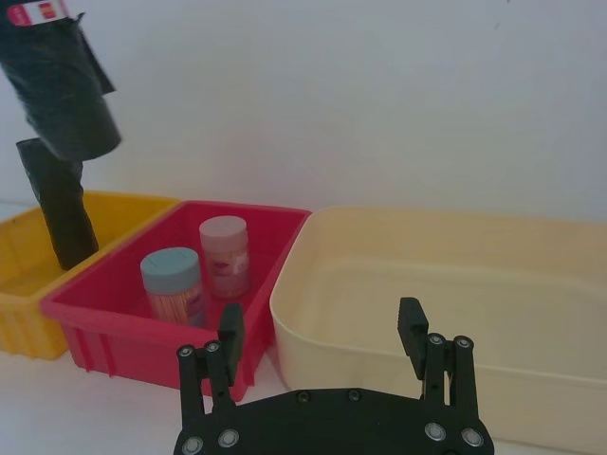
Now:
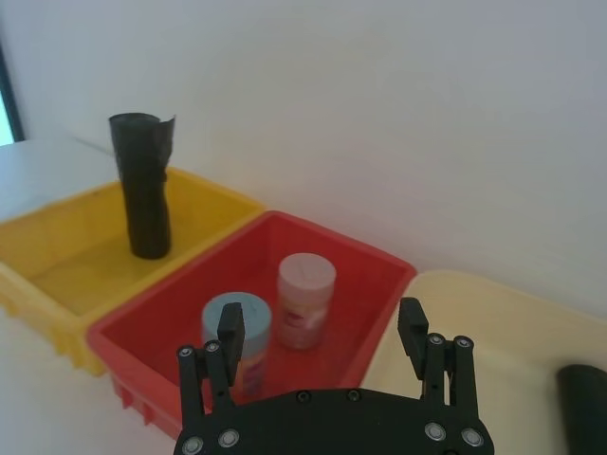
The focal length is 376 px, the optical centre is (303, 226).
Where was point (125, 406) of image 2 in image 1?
[88, 369]
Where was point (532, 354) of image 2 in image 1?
[416, 254]
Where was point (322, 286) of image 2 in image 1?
[238, 231]
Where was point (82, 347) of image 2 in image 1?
[36, 330]
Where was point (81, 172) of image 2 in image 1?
out of view
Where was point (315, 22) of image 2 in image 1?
[184, 39]
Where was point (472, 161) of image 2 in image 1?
[333, 121]
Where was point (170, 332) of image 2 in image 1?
[115, 308]
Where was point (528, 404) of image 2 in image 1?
[419, 287]
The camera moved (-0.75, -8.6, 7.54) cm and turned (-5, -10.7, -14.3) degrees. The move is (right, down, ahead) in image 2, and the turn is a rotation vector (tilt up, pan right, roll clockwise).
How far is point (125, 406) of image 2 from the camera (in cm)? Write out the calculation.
In image 1: (88, 369)
Lens distortion: small
Corrected for the turn = (88, 369) rotated by (5, 10.7, 14.3) degrees = (155, 280)
Parallax in y = 280 - 406 = -126 px
Pixels from centre = 280 - 226 = 54 px
Depth = (focal length × move down - pixels from centre × move ahead) / parallax = (376 × (-8.6) - 54 × 7.54) / (-126) = (-3233.6 - 407.16) / (-126) = -3640.76 / (-126) = 28.9 cm
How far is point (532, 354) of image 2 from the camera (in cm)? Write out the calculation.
In image 1: (416, 254)
Lens distortion: small
Corrected for the turn = (416, 254) rotated by (5, 10.7, 14.3) degrees = (489, 260)
Parallax in y = 260 - 354 = -94 px
Pixels from centre = 260 - 226 = 34 px
Depth = (focal length × move down - pixels from centre × move ahead) / parallax = (376 × (-8.6) - 34 × 7.54) / (-94) = (-3233.6 - 256.36) / (-94) = -3489.96 / (-94) = 37.1 cm
